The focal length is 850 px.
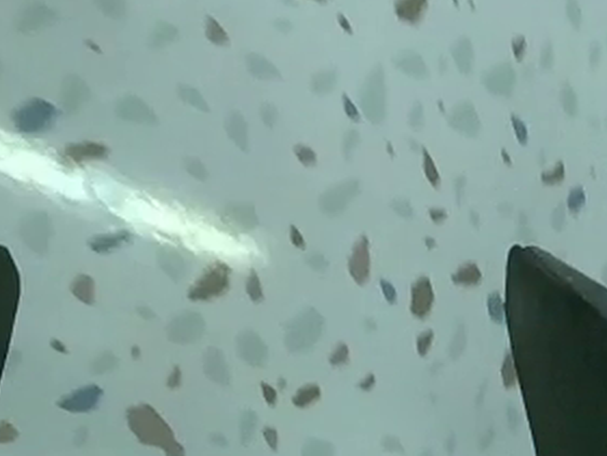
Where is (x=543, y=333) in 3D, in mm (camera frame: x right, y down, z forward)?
(36, 16, 130)

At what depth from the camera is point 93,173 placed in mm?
312

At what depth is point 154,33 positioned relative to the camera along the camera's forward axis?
1.055 ft

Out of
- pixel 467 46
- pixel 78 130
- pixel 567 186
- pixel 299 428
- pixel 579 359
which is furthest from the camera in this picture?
pixel 567 186

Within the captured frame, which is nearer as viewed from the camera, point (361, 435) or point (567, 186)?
point (361, 435)

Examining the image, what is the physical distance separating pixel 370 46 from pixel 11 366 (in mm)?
202

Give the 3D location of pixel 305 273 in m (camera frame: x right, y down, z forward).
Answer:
(0.001, 0.019, 0.365)

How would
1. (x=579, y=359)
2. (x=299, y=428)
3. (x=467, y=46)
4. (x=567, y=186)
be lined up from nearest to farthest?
(x=579, y=359)
(x=299, y=428)
(x=467, y=46)
(x=567, y=186)

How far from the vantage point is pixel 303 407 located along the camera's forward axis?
14.48 inches

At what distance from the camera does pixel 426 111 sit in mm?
399

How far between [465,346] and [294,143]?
13.8 cm

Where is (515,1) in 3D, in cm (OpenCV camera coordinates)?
(11.1, -11.9, 43.0)

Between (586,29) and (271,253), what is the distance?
9.26 inches

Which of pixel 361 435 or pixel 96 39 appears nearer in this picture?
pixel 96 39

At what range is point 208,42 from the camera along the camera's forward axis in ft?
1.097

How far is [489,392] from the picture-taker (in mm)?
429

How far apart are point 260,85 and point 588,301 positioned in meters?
0.250

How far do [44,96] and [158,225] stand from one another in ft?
0.215

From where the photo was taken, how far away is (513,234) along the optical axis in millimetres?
434

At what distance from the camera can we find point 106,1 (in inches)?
12.22

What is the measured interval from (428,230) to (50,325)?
0.595 ft

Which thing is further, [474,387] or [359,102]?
[474,387]

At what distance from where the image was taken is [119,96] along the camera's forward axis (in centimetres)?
31.5
